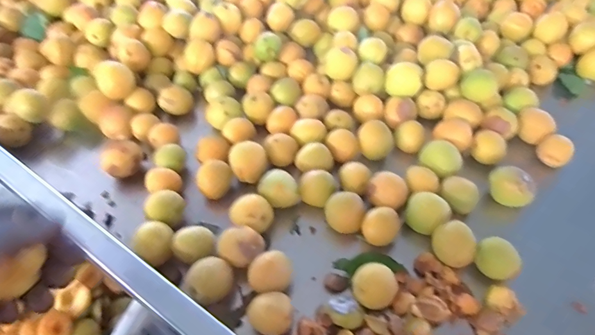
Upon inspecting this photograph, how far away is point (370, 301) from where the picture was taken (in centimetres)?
37.3

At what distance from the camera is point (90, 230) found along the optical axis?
1.295 feet

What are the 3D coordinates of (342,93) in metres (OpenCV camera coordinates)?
(0.062, -0.104, 0.563)

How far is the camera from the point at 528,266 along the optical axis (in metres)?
0.61

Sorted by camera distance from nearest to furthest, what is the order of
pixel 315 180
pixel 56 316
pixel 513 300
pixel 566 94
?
pixel 513 300 → pixel 315 180 → pixel 56 316 → pixel 566 94

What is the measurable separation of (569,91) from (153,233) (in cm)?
61.0

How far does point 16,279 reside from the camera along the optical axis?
0.28 m

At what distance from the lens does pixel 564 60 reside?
61.1 cm

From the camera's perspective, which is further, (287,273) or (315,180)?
(315,180)

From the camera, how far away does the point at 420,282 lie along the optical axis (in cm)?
39.7

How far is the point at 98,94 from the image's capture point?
558 mm

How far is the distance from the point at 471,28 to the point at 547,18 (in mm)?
140

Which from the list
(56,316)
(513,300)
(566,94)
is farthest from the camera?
(566,94)

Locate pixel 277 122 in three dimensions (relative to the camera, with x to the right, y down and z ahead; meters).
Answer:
(-0.026, -0.059, 0.528)

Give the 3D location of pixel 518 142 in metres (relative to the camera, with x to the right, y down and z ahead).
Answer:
(0.289, -0.033, 0.528)

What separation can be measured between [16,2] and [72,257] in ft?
2.26

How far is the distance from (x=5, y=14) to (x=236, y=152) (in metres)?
0.56

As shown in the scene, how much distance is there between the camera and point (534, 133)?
1.663ft

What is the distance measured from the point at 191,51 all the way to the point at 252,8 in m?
0.13

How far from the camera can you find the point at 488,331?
36.4cm

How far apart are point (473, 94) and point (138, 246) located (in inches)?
17.71

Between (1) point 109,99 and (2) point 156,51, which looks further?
(2) point 156,51

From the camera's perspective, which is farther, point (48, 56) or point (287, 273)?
point (48, 56)
